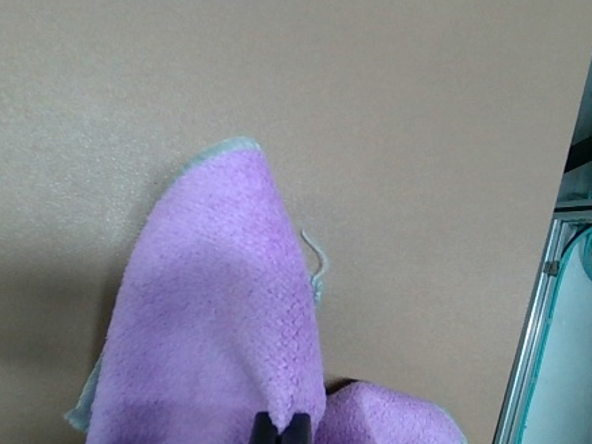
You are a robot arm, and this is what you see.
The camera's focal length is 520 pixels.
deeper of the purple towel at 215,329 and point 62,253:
point 62,253
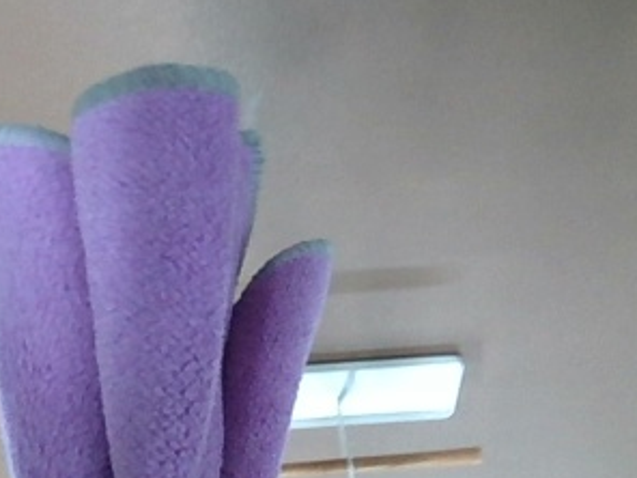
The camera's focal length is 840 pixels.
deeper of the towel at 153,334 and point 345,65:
point 345,65
